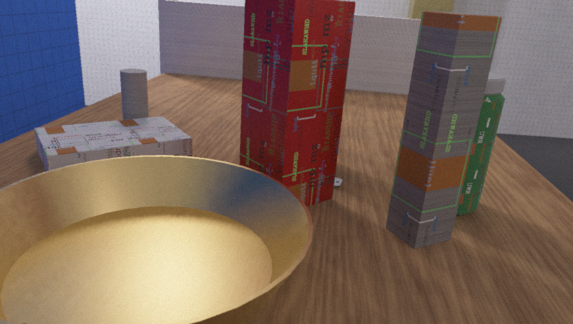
In this image, the depth of the cylinder seen at (x=134, y=93) is roughly 58 cm.
In this image, the depth of the point at (x=280, y=14) is roughly 37 cm.
In this image, the depth of the point at (x=46, y=194) is roughly 36 cm.
In this image, the depth of the box seen at (x=440, y=123) is roughly 34 cm.
In this image, the depth of the point at (x=420, y=84) is roughly 35 cm.
In this image, the depth of the point at (x=194, y=175) is roughly 42 cm.
Between the point at (x=460, y=146) and the point at (x=221, y=163), the one that lies farther from the camera is the point at (x=221, y=163).
